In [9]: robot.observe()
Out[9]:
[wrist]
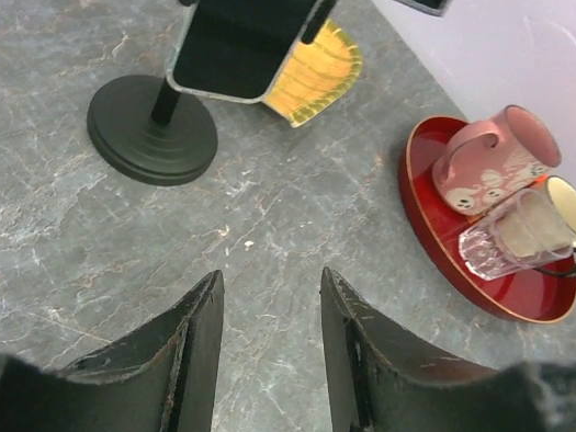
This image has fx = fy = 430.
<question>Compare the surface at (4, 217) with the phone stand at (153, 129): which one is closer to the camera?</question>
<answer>The surface at (4, 217)</answer>
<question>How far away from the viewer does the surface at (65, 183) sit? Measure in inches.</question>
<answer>12.6 inches</answer>
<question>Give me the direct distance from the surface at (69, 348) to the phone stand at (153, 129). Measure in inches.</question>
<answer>7.3 inches</answer>
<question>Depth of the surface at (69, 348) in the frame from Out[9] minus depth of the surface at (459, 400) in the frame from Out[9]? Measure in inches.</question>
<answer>8.8 inches</answer>
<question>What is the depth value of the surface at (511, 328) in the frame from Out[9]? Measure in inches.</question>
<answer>19.7 inches</answer>
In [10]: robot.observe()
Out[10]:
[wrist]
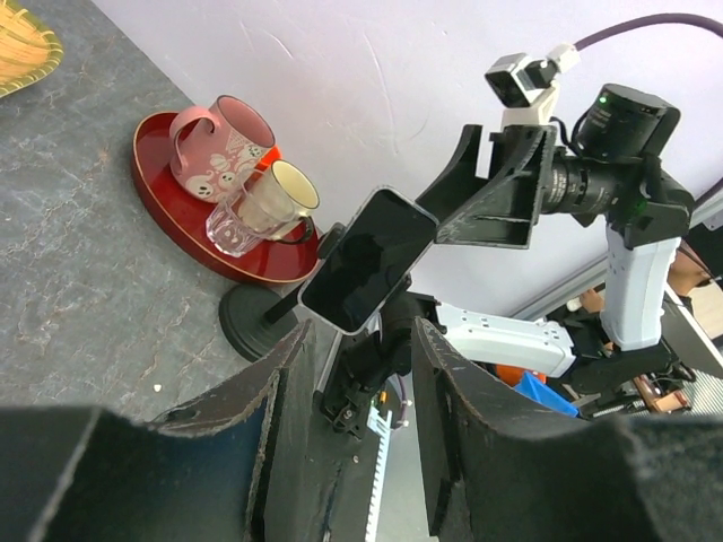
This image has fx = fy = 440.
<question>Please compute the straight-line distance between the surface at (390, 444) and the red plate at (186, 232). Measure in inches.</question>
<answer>14.9 inches</answer>
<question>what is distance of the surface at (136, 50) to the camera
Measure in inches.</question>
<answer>27.5 inches</answer>
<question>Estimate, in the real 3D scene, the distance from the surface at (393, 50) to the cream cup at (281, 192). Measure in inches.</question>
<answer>12.5 inches</answer>
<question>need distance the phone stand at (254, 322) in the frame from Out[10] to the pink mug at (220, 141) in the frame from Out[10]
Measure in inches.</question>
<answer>8.6 inches</answer>
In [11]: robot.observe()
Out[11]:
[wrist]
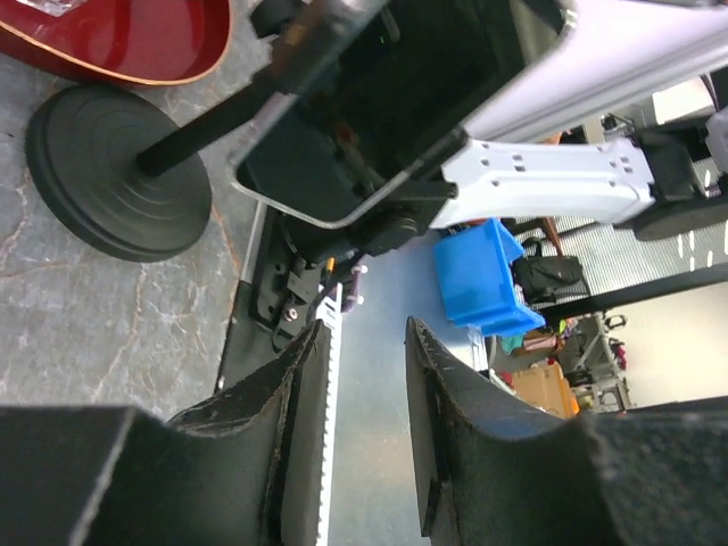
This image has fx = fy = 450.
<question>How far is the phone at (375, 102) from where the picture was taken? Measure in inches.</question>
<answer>7.5 inches</answer>
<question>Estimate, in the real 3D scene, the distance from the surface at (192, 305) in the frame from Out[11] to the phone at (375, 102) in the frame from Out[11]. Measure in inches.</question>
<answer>7.3 inches</answer>
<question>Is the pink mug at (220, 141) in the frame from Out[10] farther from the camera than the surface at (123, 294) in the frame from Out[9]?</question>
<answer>Yep</answer>
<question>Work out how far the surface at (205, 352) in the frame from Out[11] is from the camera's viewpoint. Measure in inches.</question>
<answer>11.5 inches</answer>
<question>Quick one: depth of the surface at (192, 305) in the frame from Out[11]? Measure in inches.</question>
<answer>11.6 inches</answer>
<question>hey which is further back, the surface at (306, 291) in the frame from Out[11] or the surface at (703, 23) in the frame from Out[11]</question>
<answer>The surface at (703, 23) in the frame from Out[11]</answer>
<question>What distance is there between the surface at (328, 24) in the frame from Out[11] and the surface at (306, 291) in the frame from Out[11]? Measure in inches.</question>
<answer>10.2 inches</answer>
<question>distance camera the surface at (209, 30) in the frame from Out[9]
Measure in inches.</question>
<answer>9.6 inches</answer>
